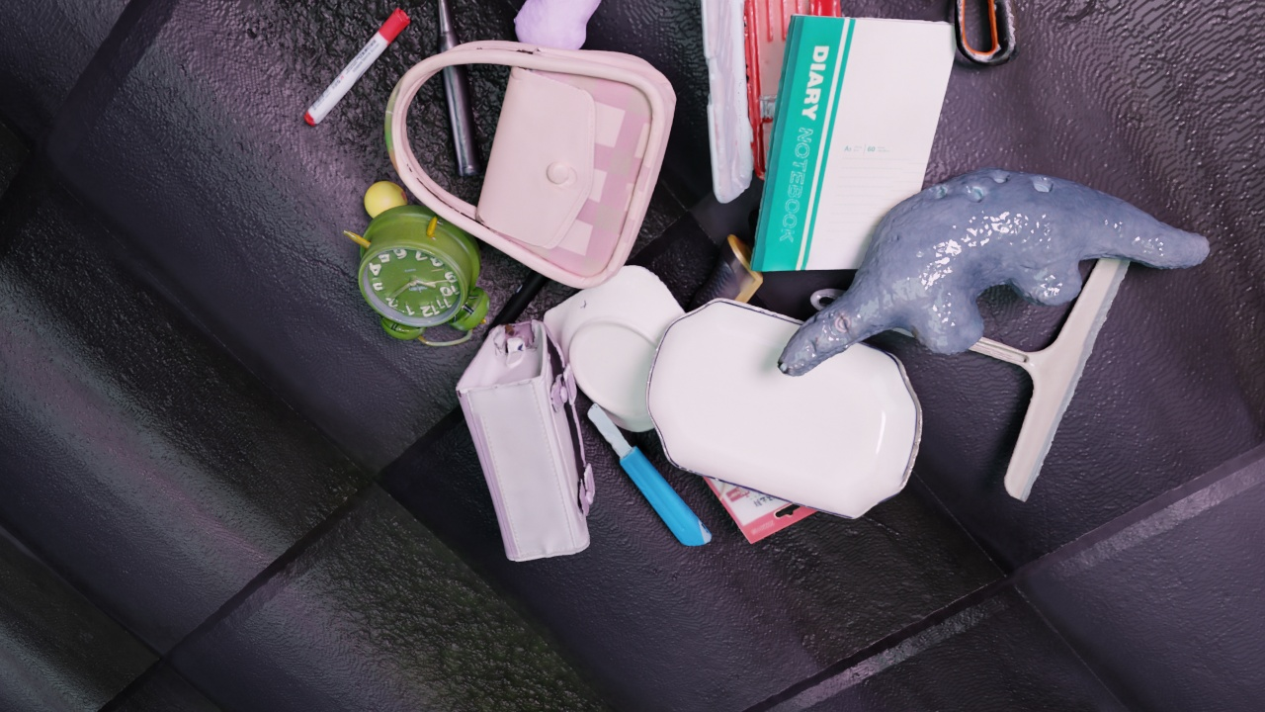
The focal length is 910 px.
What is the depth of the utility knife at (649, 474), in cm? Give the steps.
Opposite edges: (589, 408), (701, 545)
Physical size across the view ≈ 18.4 cm
Size in pixels = √((701 − 589)² + (545 − 408)²) = 177 px
Distance = focal length × physical size ÷ size in pixels = 910 × 18.4 ÷ 177 = 94.6 cm
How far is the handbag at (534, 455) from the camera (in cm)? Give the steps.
Opposite edges: (496, 326), (567, 555)
Physical size across the view ≈ 23.5 cm
Size in pixels = √((567 − 496)² + (555 − 326)²) = 240 px
Distance = focal length × physical size ÷ size in pixels = 910 × 23.5 ÷ 240 = 89.1 cm
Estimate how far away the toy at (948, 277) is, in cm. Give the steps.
Opposite edges: (781, 373), (1171, 226)
Physical size across the view ≈ 34.4 cm
Size in pixels = √((1171 − 781)² + (373 − 226)²) = 417 px
Distance = focal length × physical size ÷ size in pixels = 910 × 34.4 ÷ 417 = 75.1 cm
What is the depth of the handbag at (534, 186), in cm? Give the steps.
Opposite edges: (384, 126), (671, 126)
Physical size across the view ≈ 24.8 cm
Size in pixels = 671 − 384 = 287 px
Distance = focal length × physical size ÷ size in pixels = 910 × 24.8 ÷ 287 = 78.6 cm
